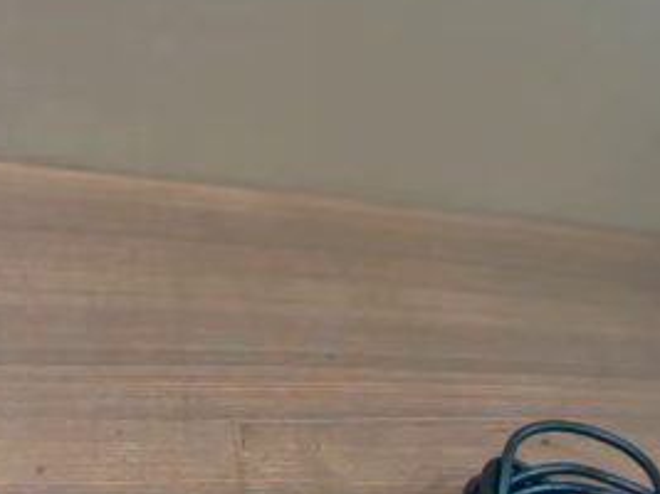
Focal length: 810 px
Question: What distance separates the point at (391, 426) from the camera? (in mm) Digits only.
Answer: 409

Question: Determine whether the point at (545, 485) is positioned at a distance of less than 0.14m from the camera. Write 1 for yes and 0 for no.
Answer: 0

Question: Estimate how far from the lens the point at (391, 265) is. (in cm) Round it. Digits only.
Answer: 57

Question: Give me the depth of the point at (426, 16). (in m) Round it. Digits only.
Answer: 0.60

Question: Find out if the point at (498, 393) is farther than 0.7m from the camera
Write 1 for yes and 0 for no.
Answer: 0

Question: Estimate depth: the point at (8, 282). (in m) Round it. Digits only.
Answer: 0.46

